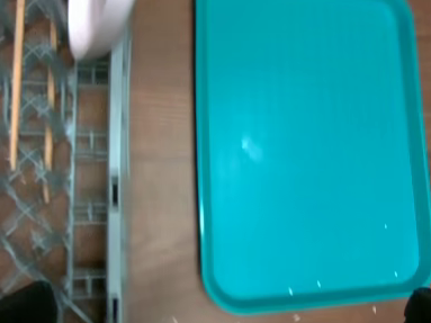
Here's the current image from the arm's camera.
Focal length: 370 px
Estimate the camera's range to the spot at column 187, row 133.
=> Roughly 41.8 cm
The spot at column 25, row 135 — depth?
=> Roughly 36.4 cm
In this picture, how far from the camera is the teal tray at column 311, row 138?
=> Roughly 45.0 cm
